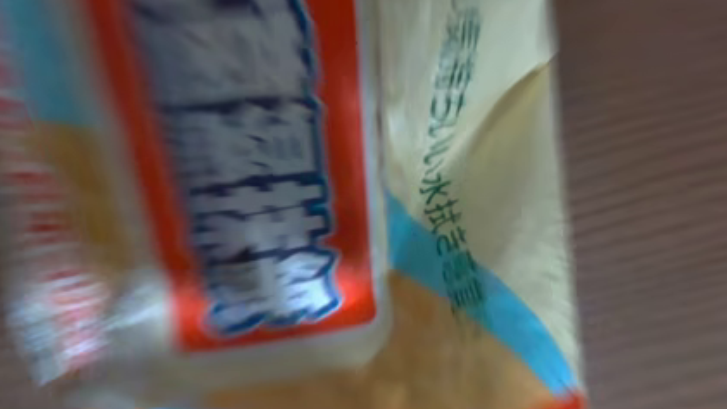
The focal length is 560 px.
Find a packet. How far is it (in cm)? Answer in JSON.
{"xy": [265, 130], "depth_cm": 12.6}
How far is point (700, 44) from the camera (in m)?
0.14
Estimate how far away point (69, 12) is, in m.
0.11
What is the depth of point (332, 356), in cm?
15.1
